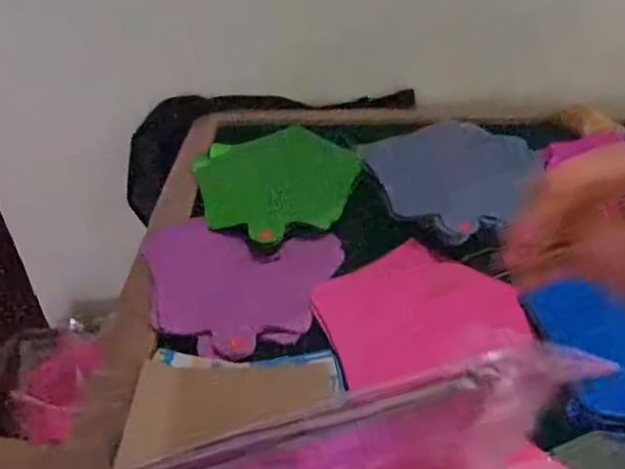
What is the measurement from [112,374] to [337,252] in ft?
0.986

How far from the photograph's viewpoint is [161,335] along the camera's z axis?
0.609 meters

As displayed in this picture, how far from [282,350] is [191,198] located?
0.971 ft

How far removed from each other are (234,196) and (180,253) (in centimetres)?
12.4

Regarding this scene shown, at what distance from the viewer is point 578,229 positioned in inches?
10.19

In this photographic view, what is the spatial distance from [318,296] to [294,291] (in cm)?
2.8

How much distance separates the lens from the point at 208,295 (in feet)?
2.154

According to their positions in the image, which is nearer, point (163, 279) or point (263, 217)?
point (163, 279)

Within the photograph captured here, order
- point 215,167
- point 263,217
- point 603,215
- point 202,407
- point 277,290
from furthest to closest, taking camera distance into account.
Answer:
point 215,167 → point 263,217 → point 277,290 → point 202,407 → point 603,215

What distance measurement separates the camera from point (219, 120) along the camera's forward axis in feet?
3.286

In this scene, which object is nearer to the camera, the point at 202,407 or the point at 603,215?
the point at 603,215

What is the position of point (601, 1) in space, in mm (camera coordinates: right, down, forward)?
(907, -732, 1866)

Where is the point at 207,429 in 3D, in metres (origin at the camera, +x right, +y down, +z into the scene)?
(-0.093, 0.171, 0.507)

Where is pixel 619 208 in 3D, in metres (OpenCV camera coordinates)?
(0.128, -0.011, 0.249)

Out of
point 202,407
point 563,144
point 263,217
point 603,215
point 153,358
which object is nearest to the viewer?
point 603,215

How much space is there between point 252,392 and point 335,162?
418 millimetres

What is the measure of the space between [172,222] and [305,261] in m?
0.194

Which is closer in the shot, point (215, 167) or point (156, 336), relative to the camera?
point (156, 336)

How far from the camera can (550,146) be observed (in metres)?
0.982

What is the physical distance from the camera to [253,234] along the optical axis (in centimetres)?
72.9

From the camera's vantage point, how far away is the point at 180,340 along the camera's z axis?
607mm

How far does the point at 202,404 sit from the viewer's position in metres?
0.528

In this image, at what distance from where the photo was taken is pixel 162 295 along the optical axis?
652 millimetres
